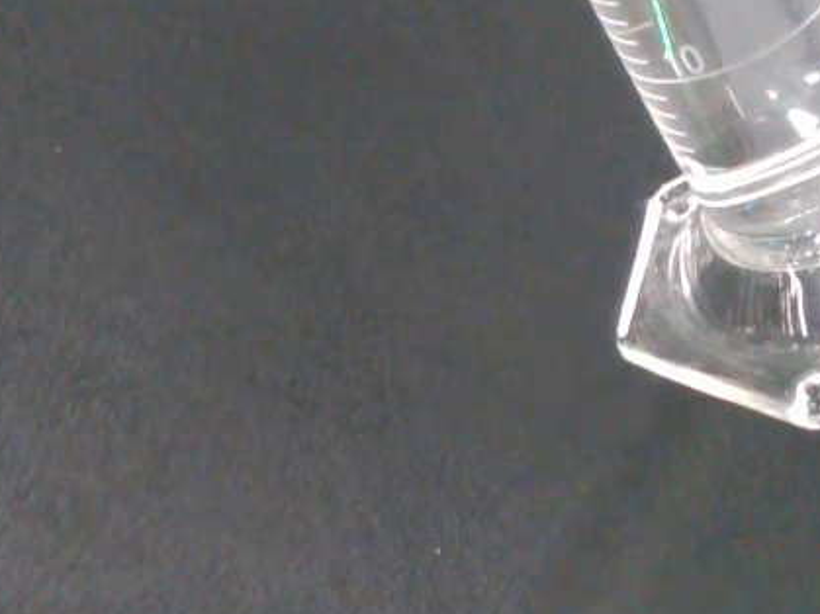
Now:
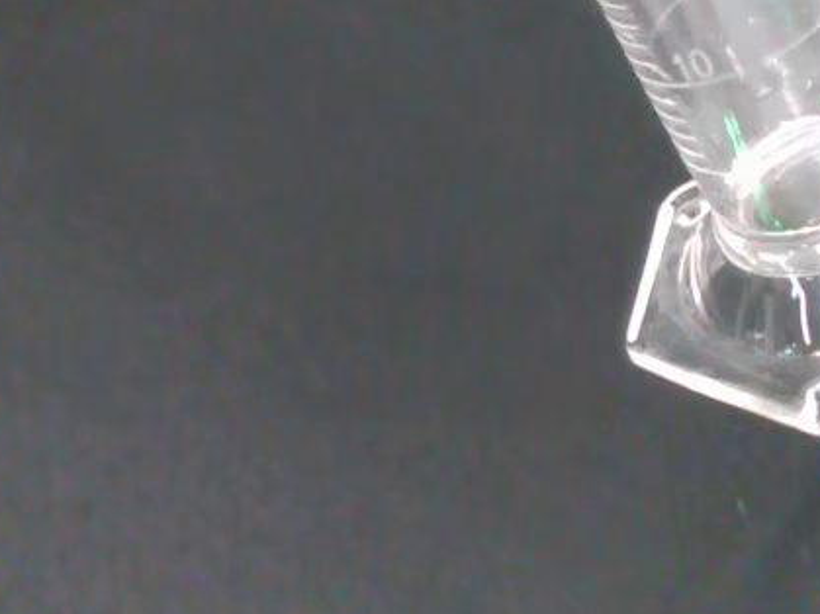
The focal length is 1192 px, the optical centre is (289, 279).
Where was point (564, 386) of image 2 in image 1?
[480, 188]
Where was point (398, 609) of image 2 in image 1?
[270, 422]
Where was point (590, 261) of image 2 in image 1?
[525, 47]
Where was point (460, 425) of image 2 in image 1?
[360, 223]
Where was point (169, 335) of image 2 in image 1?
[25, 85]
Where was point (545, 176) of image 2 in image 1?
out of view
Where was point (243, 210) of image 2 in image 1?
out of view
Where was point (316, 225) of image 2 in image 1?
out of view
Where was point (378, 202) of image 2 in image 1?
out of view
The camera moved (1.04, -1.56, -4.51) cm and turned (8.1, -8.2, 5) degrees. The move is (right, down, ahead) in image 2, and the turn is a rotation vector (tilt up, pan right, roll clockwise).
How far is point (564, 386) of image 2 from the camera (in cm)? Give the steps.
Match in image 1: (480, 188)
Lens distortion: small
Corrected for the turn = (480, 188) rotated by (-8.1, 8.2, -5) degrees = (658, 332)
Shift in x = 658 - 564 = 94 px
Pixels from centre = 658 - 289 = 369 px
Depth = (focal length × move right - pixels from centre × move ahead) / shift = (1192 × 1.04 - 369 × (-4.51)) / 94 = (1239.68 - (-1664.19)) / 94 = 2903.87 / 94 = 30.9 cm
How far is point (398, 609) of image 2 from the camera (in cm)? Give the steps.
Match in image 1: (270, 422)
Lens distortion: small
Corrected for the turn = (270, 422) rotated by (-8.1, 8.2, -5) degrees = (464, 593)
Shift in x = 464 - 398 = 66 px
Pixels from centre = 464 - 289 = 175 px
Depth = (focal length × move right - pixels from centre × move ahead) / shift = (1192 × 1.04 - 175 × (-4.51)) / 66 = (1239.68 - (-789.25)) / 66 = 2028.93 / 66 = 30.7 cm
